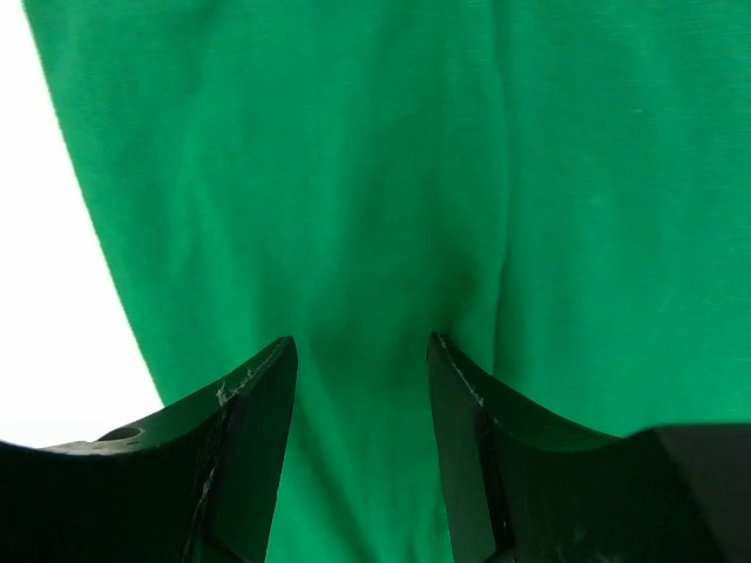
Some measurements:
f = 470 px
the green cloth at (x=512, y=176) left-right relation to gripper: Right.
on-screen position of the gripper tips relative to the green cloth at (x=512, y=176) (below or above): Below.
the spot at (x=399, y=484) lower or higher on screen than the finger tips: Lower.
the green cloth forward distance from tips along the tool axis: 3 centimetres.
